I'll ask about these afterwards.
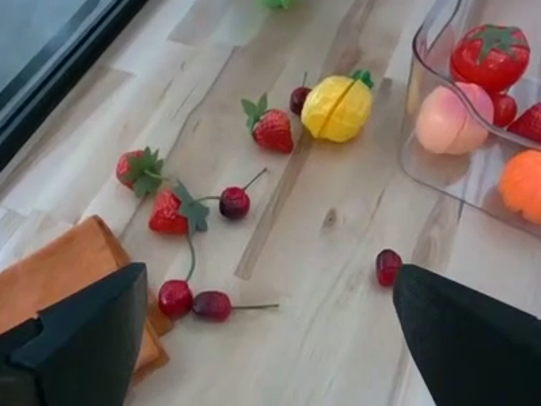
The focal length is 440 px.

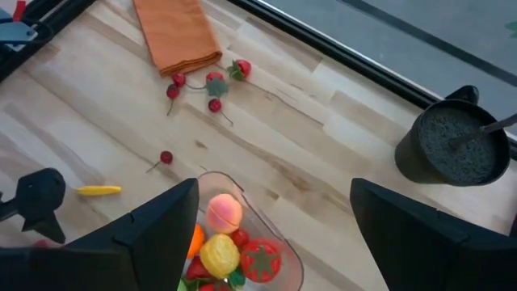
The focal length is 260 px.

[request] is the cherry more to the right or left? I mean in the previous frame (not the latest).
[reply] right
